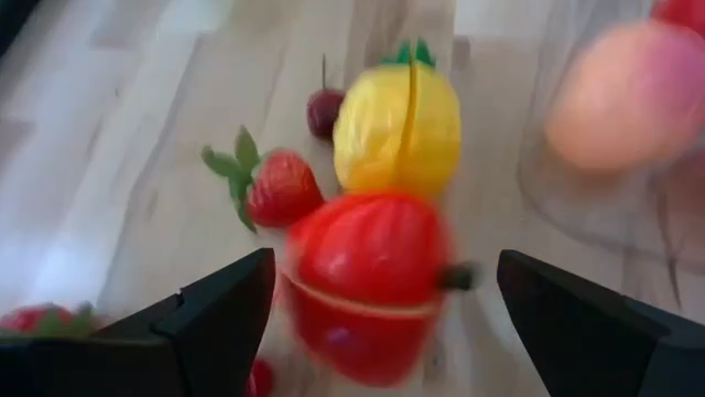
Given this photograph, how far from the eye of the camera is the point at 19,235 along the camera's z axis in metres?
0.172

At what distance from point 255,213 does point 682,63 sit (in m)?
0.151

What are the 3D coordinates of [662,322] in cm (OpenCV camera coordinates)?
(5.5, 2.2, 6.3)

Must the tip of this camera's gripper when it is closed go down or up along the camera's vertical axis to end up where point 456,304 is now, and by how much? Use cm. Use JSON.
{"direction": "down", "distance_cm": 2.0}

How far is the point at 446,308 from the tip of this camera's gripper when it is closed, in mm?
42

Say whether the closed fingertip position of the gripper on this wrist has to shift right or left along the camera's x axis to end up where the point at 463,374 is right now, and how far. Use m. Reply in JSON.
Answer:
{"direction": "right", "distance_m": 0.028}

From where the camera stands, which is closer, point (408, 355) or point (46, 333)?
point (408, 355)

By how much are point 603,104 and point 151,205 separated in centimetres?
18.8

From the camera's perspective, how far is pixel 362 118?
0.124 metres

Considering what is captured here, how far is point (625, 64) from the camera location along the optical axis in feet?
0.368

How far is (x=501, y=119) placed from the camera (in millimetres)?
163

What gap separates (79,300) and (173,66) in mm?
130

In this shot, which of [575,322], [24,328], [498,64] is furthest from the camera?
[498,64]

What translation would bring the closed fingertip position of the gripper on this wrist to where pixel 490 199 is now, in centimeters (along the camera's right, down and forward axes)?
(4.7, -2.0, 4.0)

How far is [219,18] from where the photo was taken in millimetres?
213

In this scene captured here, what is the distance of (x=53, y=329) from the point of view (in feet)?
0.424

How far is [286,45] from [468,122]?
108 mm

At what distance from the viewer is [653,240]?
135 mm

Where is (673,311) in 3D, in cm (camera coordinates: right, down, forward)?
(11.3, 3.9, 12.6)

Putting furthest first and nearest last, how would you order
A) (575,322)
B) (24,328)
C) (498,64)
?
(498,64), (24,328), (575,322)

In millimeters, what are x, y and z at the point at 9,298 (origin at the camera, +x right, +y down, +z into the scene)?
(-157, 44, 160)

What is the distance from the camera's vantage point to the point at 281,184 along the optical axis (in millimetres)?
135

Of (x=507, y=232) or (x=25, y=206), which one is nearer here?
(x=507, y=232)

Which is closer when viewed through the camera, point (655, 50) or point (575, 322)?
point (575, 322)

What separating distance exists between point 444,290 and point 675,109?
0.091 m

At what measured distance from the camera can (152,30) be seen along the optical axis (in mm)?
216
